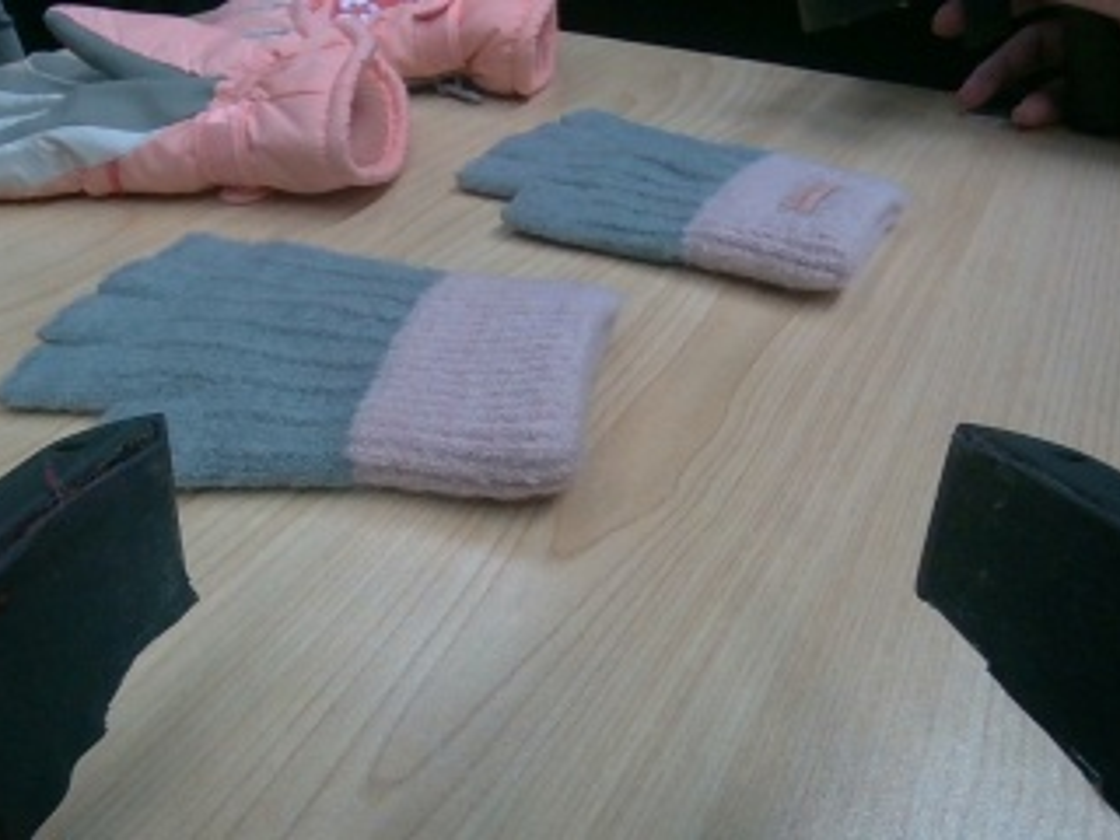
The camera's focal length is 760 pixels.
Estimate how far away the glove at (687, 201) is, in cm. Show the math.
True size ≈ 15.0 cm
Opposite edges: (485, 155), (878, 246)
Size in the image = √((878 - 485)² + (246 - 155)²) = 403 px
Depth = focal length × true size / size in the image = 760 × 15.0 / 403 = 28.3 cm
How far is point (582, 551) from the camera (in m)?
0.163
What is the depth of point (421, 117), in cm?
37.0
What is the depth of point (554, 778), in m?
0.126
